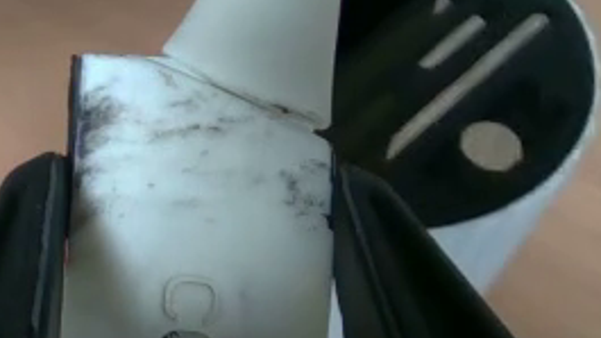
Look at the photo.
Say which is more distant from the camera: the holder at (x=556, y=46) or the spot at pixel (x=586, y=198). Reply in plain English.
=> That's the spot at pixel (x=586, y=198).
Tell me which of the spot at pixel (x=479, y=189) and the spot at pixel (x=574, y=271) sits nearer to the lens. Reply in plain English.
=> It looks like the spot at pixel (x=479, y=189) is nearer.
The spot at pixel (x=593, y=300) vs the spot at pixel (x=502, y=162), which is nearer the lens? Reply in plain English.
=> The spot at pixel (x=502, y=162), by the look of it.
What's the distance to the spot at pixel (x=545, y=280) from the camera position? Reply in plain English.
=> It's about 43.9cm away.
What's the distance to the spot at pixel (x=19, y=85) from the camera position? Reply in plain English.
=> Looks like 50.3cm.
what is distance between the holder at (x=556, y=46) and the spot at pixel (x=574, y=271)
Reply in plain English.
=> approx 20.5cm
